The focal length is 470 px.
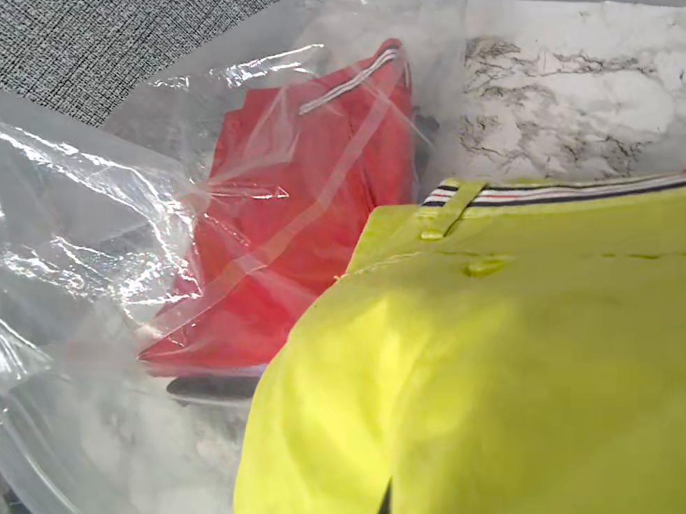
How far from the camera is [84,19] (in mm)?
714

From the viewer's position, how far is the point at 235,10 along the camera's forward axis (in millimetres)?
787

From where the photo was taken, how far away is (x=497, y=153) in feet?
1.369

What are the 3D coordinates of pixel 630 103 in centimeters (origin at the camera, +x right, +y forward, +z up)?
(24.0, 34.8, 12.0)

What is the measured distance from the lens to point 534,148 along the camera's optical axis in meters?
0.392

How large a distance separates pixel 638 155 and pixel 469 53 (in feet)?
0.813

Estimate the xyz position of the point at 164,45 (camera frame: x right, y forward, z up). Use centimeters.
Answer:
(-25.7, 76.6, 29.7)

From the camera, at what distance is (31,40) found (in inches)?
27.54

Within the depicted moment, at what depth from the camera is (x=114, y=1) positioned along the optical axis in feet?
2.359

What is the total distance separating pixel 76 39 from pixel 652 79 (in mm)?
728

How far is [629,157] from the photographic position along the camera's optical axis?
0.328 metres

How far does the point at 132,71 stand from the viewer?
761mm

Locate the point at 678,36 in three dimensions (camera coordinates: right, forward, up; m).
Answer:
(0.286, 0.345, 0.177)

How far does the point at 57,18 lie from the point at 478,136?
0.591m

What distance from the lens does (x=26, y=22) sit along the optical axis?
0.690m
